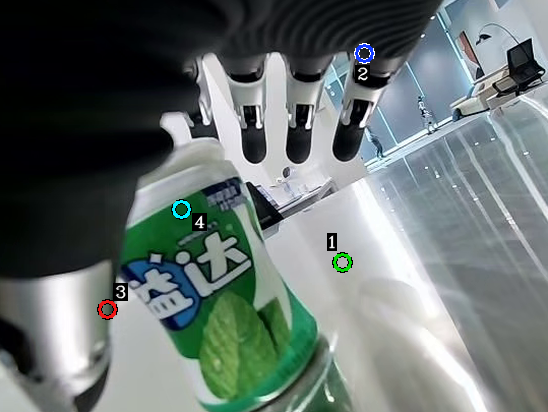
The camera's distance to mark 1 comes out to 24.5 cm.
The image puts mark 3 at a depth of 6.0 cm.
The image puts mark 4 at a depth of 10.0 cm.
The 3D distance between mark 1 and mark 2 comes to 18.3 cm.
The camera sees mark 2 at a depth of 8.5 cm.
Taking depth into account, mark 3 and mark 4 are 4.4 cm apart.
